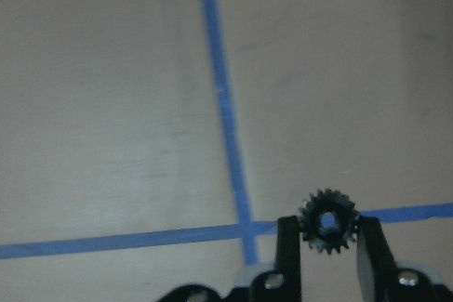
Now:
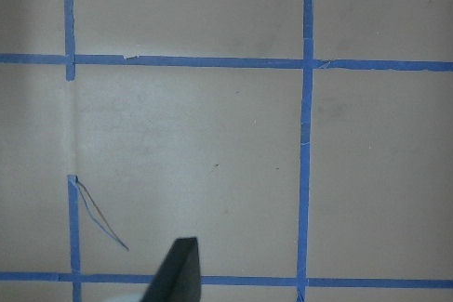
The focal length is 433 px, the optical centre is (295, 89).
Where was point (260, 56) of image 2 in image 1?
[172, 227]
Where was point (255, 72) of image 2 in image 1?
[168, 250]
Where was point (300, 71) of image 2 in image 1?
[237, 241]
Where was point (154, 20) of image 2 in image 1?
[8, 195]
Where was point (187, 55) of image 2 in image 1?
[64, 238]
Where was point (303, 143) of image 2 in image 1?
out of view
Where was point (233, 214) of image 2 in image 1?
out of view
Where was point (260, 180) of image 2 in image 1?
out of view
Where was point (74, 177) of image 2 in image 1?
out of view
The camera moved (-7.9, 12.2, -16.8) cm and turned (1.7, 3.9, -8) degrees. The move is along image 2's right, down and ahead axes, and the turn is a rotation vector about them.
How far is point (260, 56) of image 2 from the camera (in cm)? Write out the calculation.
Same point in image 1: (172, 227)
Lens distortion: small
Without the rotation = (172, 227) rotated by (-1.7, -3.9, 8) degrees = (118, 223)
Disparity in y = 223 − 56 = 167 px
Pixels from centre = 223 − 89 = 134 px
Depth = (focal length × move down − pixels from centre × move ahead) / disparity = (433 × 12.2 − 134 × (-16.8)) / 167 = (5282.6 − (-2251.2)) / 167 = 7533.8 / 167 = 45.1 cm
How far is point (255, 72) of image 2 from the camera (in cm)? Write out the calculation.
Same point in image 1: (168, 250)
Lens distortion: small
Without the rotation = (168, 250) rotated by (-1.7, -3.9, 8) degrees = (111, 247)
Disparity in y = 247 − 72 = 175 px
Pixels from centre = 247 − 89 = 158 px
Depth = (focal length × move down − pixels from centre × move ahead) / disparity = (433 × 12.2 − 158 × (-16.8)) / 175 = (5282.6 − (-2654.4)) / 175 = 7937 / 175 = 45.4 cm
